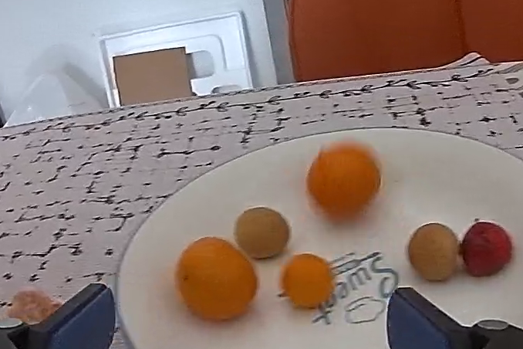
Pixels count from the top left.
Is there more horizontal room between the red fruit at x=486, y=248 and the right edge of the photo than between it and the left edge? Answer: no
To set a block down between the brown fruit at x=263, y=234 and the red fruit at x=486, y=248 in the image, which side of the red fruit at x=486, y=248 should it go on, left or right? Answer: left
